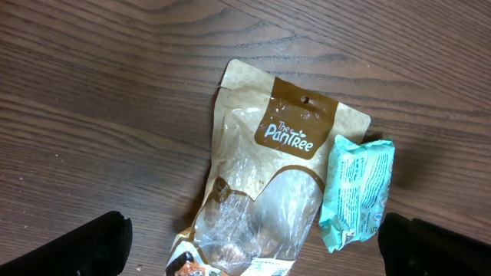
Operator: What distance is the teal-green plastic packet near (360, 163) from the robot's fingertips?
Options: 29.0 cm | 16.1 cm
Robot: 16.1 cm
